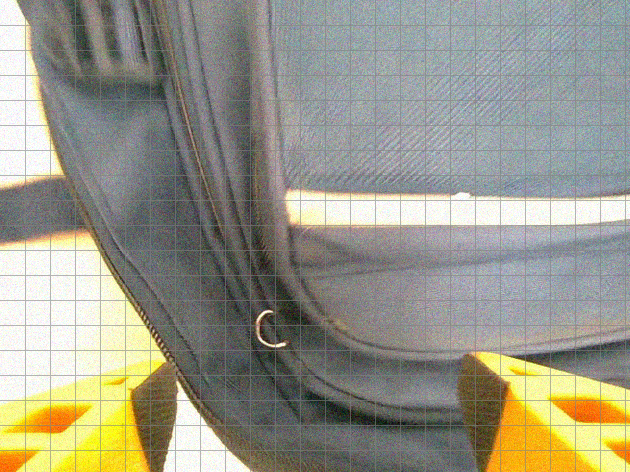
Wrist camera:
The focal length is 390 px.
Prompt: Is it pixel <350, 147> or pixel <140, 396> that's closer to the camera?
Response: Pixel <140, 396>.

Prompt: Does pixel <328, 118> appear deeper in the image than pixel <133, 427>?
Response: Yes.

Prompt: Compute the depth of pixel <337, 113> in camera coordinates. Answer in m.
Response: 0.127 meters.

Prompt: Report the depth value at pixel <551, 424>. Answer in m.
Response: 0.060 meters.

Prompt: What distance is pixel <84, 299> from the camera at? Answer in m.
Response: 0.148 meters.

